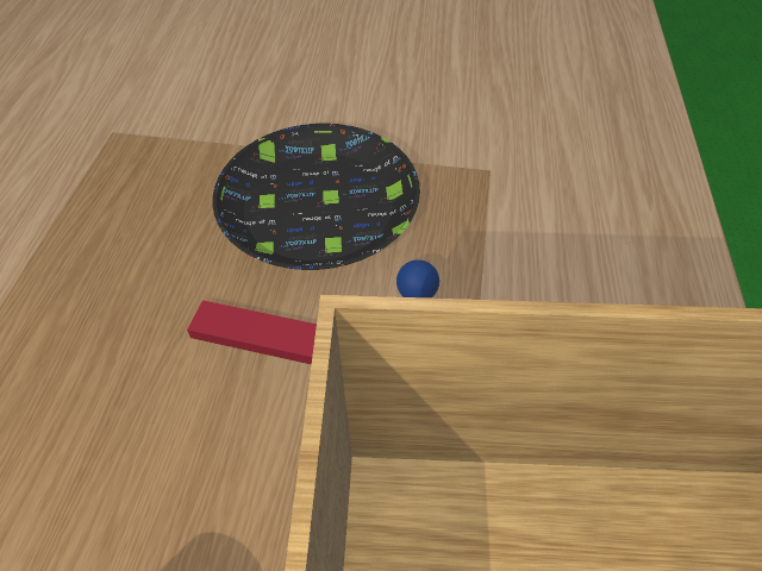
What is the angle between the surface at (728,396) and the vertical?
0 degrees
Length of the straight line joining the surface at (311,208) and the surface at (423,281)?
0.133 m
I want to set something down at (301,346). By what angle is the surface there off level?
0 degrees
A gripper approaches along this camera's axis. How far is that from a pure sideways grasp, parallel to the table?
53 degrees
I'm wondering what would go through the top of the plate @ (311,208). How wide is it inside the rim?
0.163 m
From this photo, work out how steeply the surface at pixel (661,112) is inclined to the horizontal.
0 degrees
